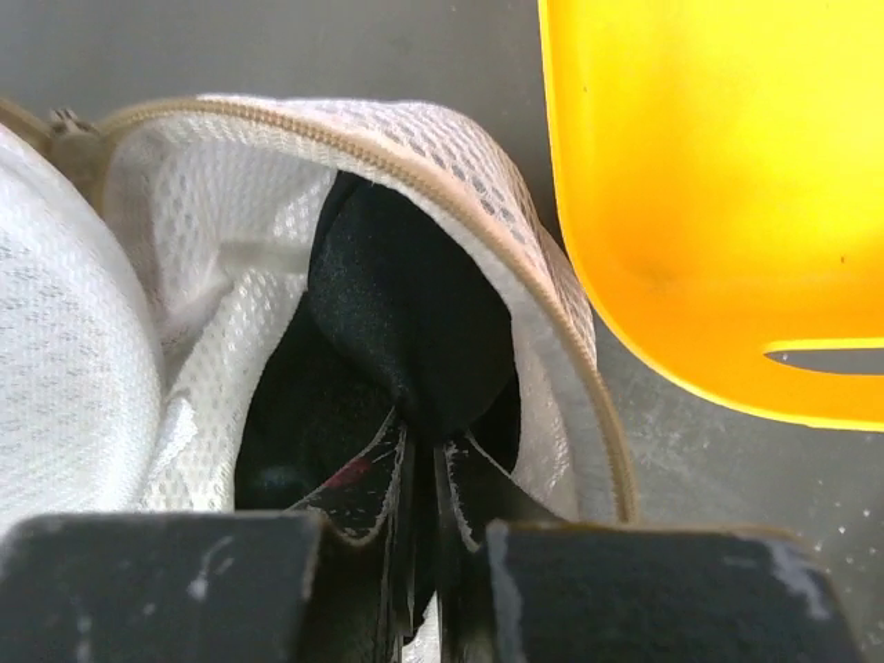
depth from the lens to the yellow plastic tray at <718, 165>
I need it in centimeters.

21.5

